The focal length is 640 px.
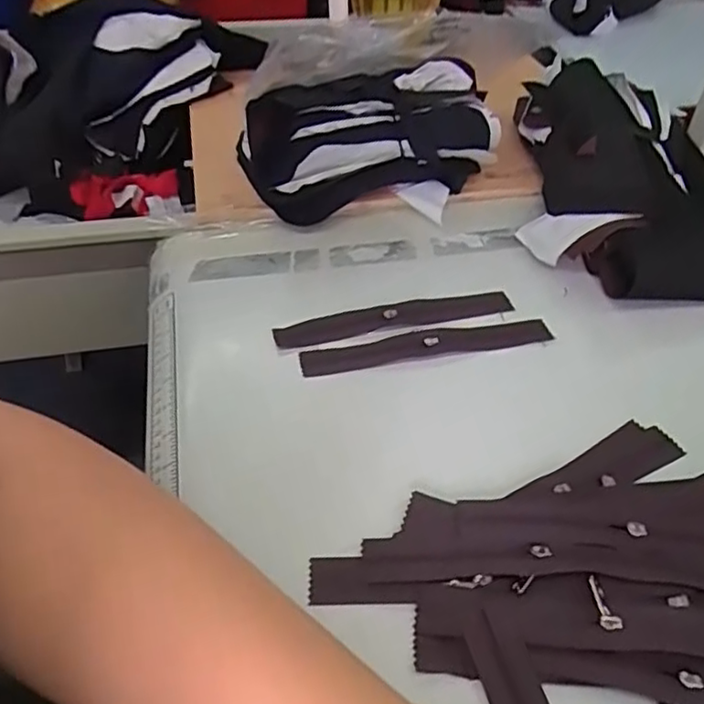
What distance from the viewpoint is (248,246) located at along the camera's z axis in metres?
0.561

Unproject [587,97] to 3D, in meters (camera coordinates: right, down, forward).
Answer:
(0.230, -0.249, 0.627)

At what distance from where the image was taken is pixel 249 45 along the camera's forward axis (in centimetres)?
82.2

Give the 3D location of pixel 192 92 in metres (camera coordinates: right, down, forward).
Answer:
(-0.190, -0.309, 0.764)

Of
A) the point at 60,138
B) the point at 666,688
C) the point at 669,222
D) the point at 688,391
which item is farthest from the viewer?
the point at 60,138

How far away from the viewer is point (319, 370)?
453 mm

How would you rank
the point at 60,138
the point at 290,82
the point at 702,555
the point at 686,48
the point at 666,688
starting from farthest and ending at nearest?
the point at 686,48, the point at 60,138, the point at 290,82, the point at 702,555, the point at 666,688

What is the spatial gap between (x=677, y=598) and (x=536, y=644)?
77 mm

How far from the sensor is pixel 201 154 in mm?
839

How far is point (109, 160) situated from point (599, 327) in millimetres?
602

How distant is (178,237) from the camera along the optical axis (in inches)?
22.42

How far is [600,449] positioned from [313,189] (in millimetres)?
320

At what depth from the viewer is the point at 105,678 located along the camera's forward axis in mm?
234

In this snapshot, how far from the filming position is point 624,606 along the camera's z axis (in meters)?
0.315

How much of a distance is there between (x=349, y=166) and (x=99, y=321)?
29.6 centimetres

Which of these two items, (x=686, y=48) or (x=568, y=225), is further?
(x=686, y=48)

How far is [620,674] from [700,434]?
0.197 meters

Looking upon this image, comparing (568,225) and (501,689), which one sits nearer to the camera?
(501,689)

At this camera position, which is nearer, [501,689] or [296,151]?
[501,689]

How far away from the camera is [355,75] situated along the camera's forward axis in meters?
0.597

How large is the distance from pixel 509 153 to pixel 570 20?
0.495 metres

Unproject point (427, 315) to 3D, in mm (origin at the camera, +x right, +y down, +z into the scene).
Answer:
(58, -28, 495)

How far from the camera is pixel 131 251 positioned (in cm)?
59.1
